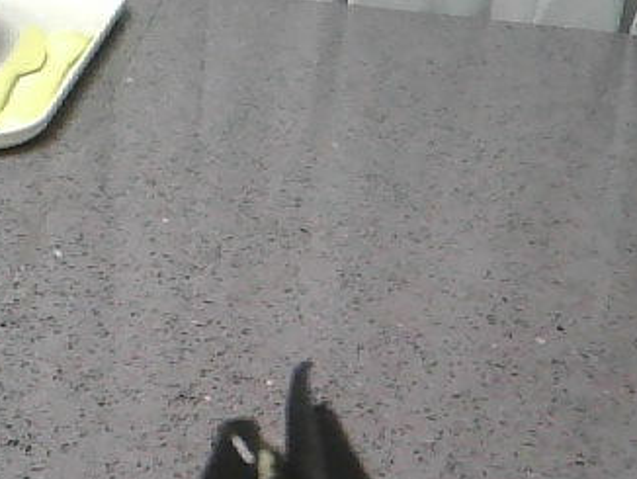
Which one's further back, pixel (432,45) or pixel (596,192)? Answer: pixel (432,45)
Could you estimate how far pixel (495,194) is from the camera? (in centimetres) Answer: 52.3 centimeters
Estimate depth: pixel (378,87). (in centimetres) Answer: 63.1 centimeters
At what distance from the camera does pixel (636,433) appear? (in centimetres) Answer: 37.1 centimeters
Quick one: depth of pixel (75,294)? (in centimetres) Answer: 39.9 centimeters
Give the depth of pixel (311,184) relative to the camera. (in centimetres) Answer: 50.6 centimeters
